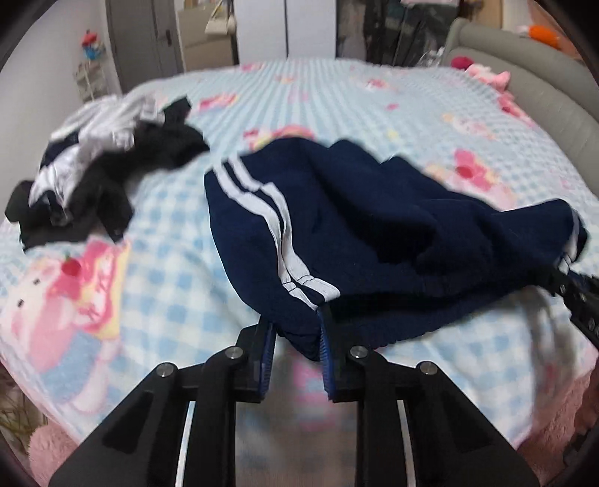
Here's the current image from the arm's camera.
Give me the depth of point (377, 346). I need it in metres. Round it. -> 0.14 m
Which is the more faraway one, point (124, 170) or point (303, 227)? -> Point (124, 170)
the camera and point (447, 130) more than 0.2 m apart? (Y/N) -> Y
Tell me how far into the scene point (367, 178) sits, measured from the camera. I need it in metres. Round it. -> 0.16 m
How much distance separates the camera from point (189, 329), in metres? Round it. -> 0.14 m
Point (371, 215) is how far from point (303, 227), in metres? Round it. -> 0.05 m
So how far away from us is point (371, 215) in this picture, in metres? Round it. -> 0.14 m
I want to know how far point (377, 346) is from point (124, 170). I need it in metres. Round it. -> 0.38 m
